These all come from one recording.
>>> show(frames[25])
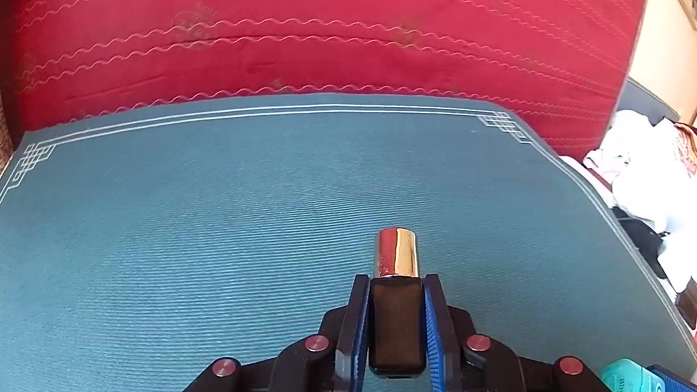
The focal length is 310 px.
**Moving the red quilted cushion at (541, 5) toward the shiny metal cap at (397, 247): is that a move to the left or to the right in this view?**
left

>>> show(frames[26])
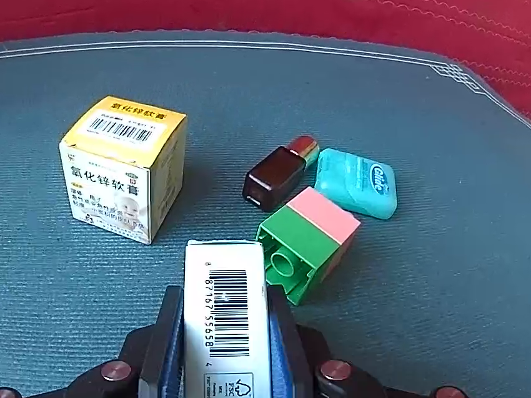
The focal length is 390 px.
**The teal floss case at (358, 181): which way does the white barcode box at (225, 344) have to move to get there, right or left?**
right

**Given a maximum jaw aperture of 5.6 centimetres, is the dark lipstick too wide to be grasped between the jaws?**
no

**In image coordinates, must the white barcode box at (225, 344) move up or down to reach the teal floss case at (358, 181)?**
up

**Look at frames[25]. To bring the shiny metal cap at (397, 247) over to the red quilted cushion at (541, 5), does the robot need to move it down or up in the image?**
up

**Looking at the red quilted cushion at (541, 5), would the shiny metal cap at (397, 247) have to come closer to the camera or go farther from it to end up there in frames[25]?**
farther

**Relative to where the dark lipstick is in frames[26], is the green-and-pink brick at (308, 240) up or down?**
down

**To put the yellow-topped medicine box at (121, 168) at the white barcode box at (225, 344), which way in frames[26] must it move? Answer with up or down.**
down

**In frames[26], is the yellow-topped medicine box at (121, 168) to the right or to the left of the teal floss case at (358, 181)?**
left

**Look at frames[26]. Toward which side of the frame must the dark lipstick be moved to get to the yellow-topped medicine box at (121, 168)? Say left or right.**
left

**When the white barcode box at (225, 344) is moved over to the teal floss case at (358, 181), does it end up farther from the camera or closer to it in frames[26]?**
farther

